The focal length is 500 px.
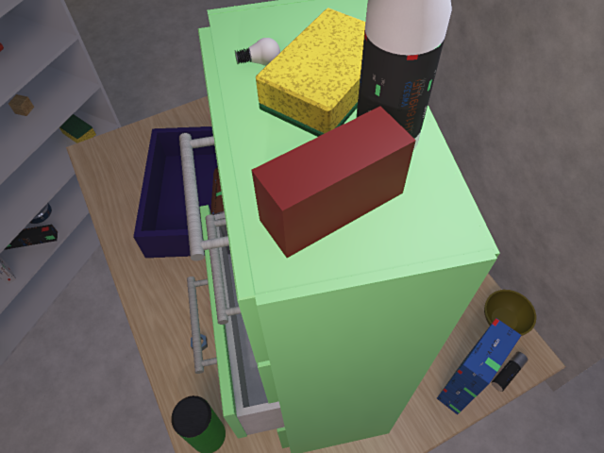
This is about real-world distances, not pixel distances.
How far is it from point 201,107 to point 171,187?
237 mm

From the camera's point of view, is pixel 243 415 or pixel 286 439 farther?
pixel 286 439

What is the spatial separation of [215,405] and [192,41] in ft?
6.597

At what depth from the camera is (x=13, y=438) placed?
1.429 m

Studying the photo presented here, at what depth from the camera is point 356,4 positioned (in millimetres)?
461

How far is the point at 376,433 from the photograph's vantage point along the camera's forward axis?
74.5 cm

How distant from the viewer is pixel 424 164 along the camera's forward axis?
35.6 centimetres

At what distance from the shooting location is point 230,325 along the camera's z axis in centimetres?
61.1

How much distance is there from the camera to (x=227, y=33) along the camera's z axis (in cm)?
44.1

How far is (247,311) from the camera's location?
0.329 metres

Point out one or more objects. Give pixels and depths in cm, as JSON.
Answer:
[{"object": "sponge", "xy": [315, 75], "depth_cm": 36.1}, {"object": "bowl", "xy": [511, 310], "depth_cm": 86.7}, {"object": "battery", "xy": [510, 371], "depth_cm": 79.3}, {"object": "block", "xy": [332, 179], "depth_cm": 28.4}]

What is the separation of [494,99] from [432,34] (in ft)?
3.312

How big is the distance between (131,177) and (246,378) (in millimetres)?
561

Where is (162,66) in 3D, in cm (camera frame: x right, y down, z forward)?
(-63.5, -72.9, 229.2)

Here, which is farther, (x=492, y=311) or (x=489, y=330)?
(x=492, y=311)

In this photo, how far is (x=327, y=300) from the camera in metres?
0.313

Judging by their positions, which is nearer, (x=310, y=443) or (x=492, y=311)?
(x=310, y=443)

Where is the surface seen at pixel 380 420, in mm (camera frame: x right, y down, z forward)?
(105, 258, 668)
